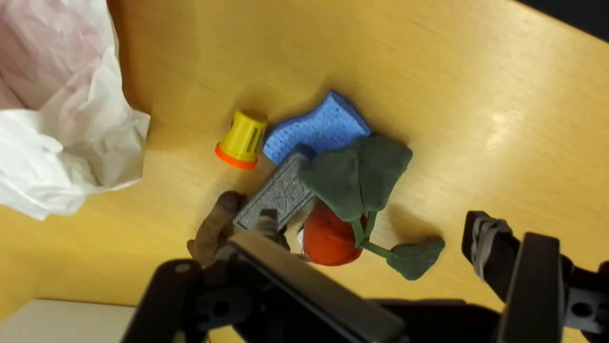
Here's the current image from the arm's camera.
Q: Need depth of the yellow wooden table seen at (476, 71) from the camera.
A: 34.1 cm.
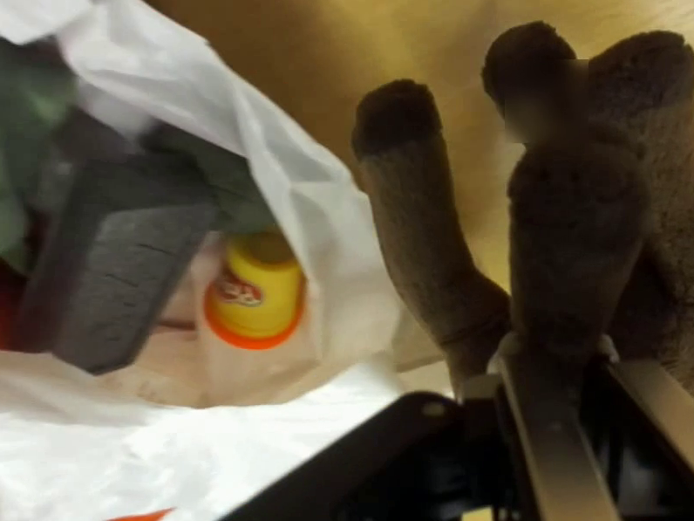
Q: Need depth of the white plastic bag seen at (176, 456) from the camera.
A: 28.1 cm.
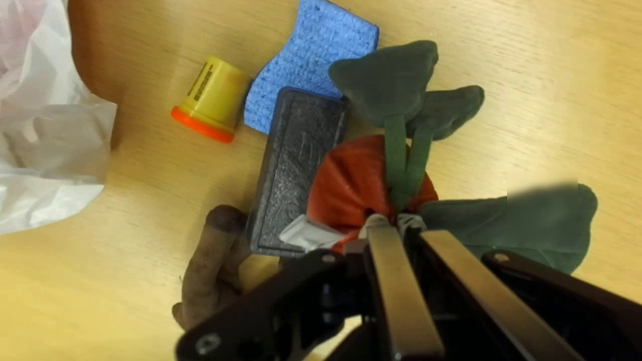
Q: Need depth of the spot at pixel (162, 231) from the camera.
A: 36.0 cm.
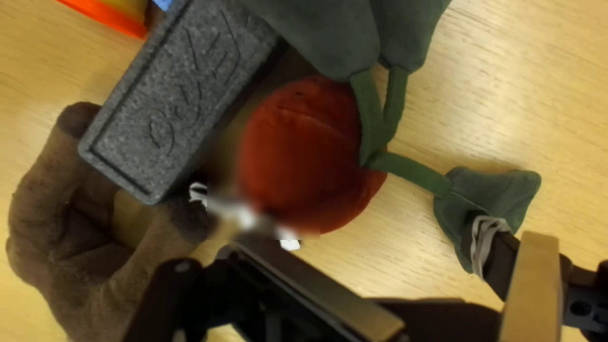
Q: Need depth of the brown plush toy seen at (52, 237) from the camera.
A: 19.8 cm.
